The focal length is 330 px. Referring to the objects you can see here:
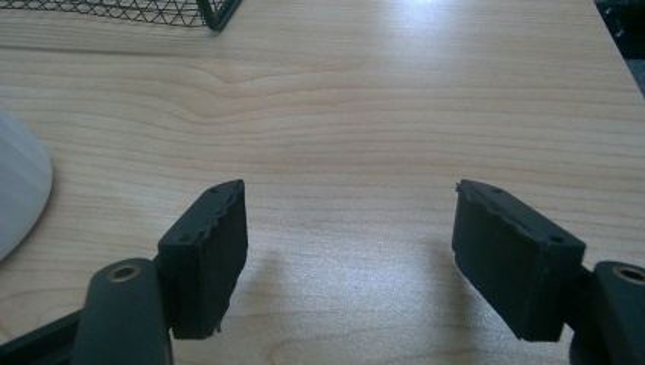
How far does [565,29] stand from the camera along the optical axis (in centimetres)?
17.3

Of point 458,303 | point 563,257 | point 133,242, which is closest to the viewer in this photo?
point 563,257

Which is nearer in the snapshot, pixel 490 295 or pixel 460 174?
pixel 490 295

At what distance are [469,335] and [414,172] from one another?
0.196ft

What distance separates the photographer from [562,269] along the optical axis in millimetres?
62

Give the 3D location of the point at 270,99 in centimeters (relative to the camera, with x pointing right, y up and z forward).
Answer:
(-2.5, 4.0, 16.0)

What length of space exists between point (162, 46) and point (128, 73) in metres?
0.027

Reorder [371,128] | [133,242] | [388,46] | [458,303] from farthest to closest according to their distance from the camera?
[388,46]
[371,128]
[133,242]
[458,303]

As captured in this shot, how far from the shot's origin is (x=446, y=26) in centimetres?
18.3

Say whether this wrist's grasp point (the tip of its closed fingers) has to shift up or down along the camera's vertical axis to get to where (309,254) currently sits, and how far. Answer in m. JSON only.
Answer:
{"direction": "down", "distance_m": 0.019}

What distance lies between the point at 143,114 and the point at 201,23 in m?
0.079

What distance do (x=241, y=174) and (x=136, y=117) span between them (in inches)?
2.69

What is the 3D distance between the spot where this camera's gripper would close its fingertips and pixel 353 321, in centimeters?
3.8

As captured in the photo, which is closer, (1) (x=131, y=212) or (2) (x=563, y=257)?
(2) (x=563, y=257)

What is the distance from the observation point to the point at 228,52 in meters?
0.185

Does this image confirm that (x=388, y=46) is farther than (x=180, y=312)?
Yes

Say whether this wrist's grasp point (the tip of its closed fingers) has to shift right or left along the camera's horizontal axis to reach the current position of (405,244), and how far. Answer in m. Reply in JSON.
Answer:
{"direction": "right", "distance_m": 0.020}

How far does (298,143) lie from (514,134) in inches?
3.57

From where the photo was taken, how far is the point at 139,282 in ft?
0.199

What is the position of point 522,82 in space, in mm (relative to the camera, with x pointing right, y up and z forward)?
(94, 46, 154)

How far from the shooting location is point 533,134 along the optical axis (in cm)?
13.7

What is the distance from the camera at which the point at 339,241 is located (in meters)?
0.117

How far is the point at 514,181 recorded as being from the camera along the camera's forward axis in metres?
0.125

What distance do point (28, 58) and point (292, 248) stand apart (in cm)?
20.9

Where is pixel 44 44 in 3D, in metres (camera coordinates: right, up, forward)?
(-0.173, 0.086, 0.205)

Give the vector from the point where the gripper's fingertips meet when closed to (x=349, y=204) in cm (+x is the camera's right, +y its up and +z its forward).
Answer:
(0.1, -0.2, 1.2)

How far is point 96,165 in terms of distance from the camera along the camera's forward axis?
146 millimetres
